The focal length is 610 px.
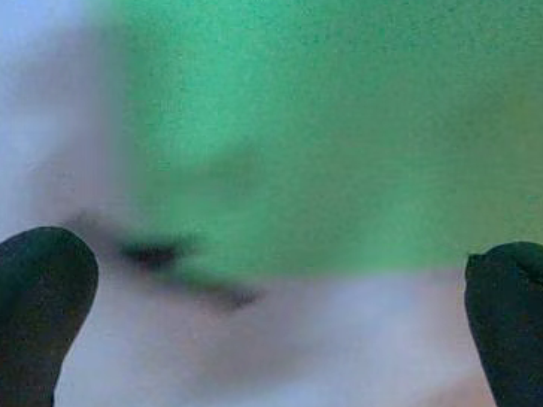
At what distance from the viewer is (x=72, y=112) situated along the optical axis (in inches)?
11.12

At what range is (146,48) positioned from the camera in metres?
0.270

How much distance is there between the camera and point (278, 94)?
0.303 m

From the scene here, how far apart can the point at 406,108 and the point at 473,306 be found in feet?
0.772

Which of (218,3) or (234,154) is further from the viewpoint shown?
(234,154)

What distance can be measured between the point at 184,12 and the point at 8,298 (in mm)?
214

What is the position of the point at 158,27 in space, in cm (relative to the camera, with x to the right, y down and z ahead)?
(-5.0, -7.7, 26.6)

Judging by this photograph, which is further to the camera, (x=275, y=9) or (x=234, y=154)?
(x=234, y=154)

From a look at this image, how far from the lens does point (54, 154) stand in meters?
0.295

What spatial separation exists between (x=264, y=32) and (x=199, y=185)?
91 millimetres

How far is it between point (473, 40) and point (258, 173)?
12.7 centimetres

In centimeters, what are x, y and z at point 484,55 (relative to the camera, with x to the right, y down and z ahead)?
(10.7, -7.4, 31.5)

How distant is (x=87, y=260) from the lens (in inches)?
3.87

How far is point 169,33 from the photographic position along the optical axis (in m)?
0.269

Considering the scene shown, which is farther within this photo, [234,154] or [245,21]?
[234,154]

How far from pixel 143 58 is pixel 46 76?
4.5 cm

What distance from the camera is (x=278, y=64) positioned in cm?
29.2

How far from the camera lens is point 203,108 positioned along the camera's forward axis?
298 millimetres

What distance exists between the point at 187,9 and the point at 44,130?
0.091 m

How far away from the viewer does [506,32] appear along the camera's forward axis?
0.309 metres

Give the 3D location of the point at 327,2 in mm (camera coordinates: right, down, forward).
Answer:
(25, -90, 278)
